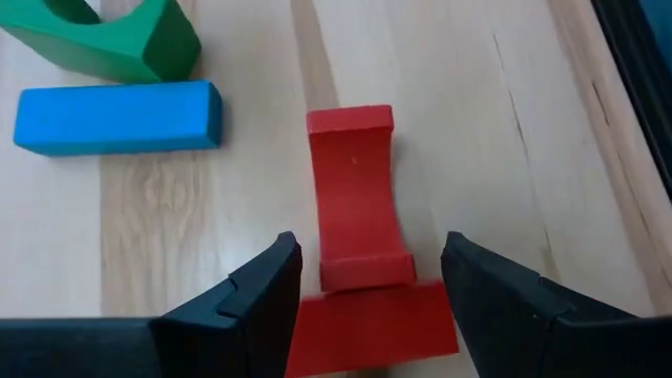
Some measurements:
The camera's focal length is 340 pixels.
<question>If the green arch swapped spots with whatever lies at the centre of the frame, would the centre item head left or right?</question>
<answer>left</answer>
<question>Suppose the blue bar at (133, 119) were carried across to the other side of the gripper. Would the gripper then be to the left of it, as the camera sees it?</question>
<answer>yes</answer>
<question>If you covered the right half of this photo with your hand, would most of the green arch still be visible?</question>
<answer>yes</answer>
<question>Is the blue bar most distant from the left or right edge of the photo?</question>
<answer>right</answer>
